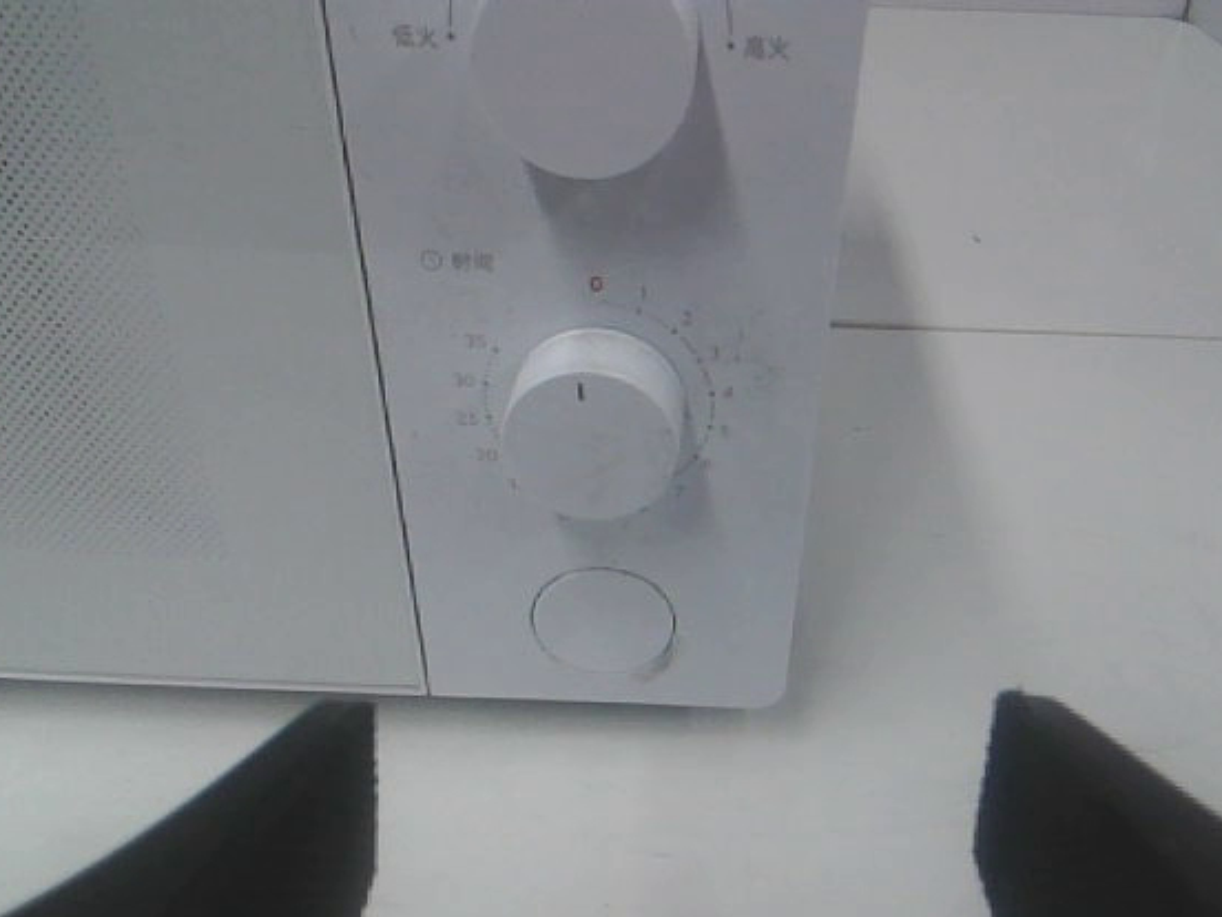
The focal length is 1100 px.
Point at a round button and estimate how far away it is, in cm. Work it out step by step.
Position in the image: (598, 619)
Endpoints: (532, 621), (674, 621)
Size in pixels = 674 - 532 = 142 px
True size ~ 3.5 cm
Distance from the camera = focal length * true size / size in pixels = 1100 * 3.5 / 142 = 27.1 cm
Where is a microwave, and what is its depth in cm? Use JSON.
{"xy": [401, 320], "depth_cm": 22.7}
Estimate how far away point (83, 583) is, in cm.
27.4
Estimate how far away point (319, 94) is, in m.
0.202
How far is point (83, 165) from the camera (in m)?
0.213
